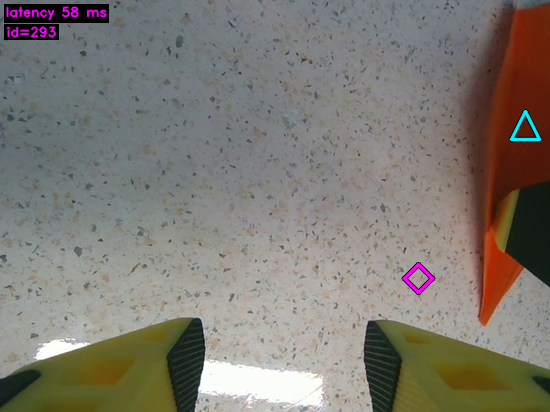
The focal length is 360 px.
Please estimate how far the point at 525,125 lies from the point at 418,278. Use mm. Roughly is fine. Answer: around 122 mm
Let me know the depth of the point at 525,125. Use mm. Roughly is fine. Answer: around 223 mm
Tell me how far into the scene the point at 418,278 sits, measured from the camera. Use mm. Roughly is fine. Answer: around 212 mm
